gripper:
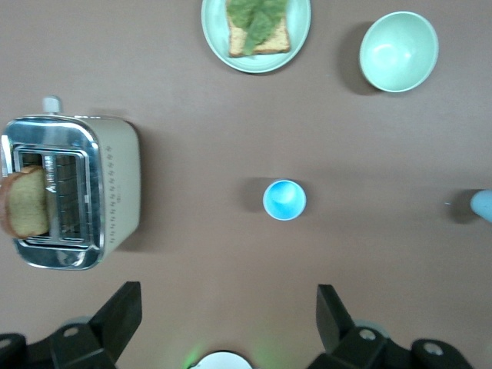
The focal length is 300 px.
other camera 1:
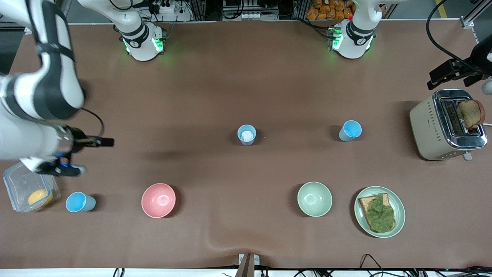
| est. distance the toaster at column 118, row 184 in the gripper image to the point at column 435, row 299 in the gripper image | 73.2 cm. |
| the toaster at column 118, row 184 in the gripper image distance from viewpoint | 52.4 cm. |
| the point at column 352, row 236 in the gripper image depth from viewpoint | 65.8 cm. |
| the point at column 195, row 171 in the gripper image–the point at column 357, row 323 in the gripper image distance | 52.2 cm. |
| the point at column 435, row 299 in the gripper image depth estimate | 68.6 cm. |
